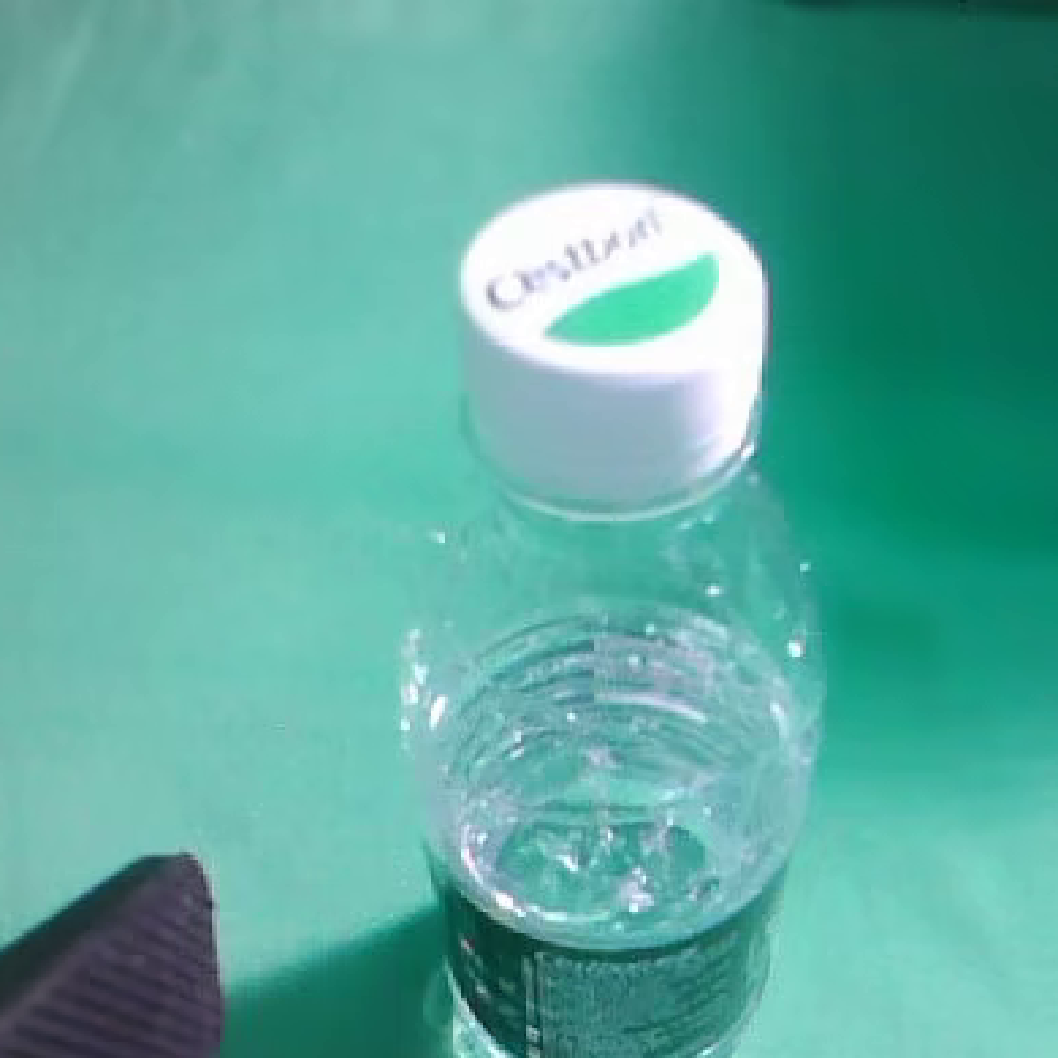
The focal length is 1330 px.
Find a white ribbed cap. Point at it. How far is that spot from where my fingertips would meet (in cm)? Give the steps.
Where the fingertips would meet: pixel (721, 958), depth: about 12.0 cm
White ribbed cap: pixel (617, 305), depth: about 13.1 cm
Forward = object depth - fingertip depth = 13.1 - 12.0 = 1.1 cm
Right of the fingertips: about -1.0 cm
Down from the fingertips: about -6.1 cm
Distance = sqrt(forward^2 + right^2 + down^2) = sqrt(1.1^2 + (-1.0)^2 + (-6.1)^2) = 6.3 cm
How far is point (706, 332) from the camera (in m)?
0.130
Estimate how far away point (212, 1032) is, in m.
0.120
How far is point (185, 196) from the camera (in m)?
0.449
